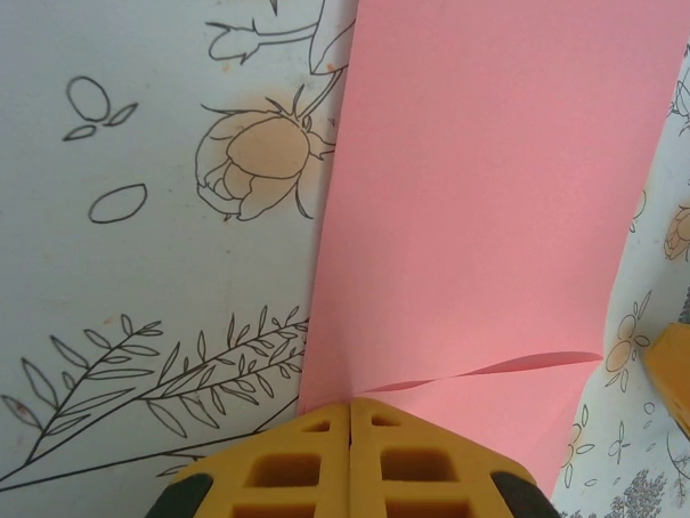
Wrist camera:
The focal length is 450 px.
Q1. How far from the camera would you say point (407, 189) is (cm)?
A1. 8.5

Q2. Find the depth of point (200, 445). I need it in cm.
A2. 7.9

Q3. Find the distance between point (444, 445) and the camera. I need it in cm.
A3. 7.2

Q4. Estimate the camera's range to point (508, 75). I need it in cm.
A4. 8.9

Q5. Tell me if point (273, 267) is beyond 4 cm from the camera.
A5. yes

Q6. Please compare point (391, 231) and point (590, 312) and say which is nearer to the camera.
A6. point (391, 231)

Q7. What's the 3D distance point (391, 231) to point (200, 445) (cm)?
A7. 5.2

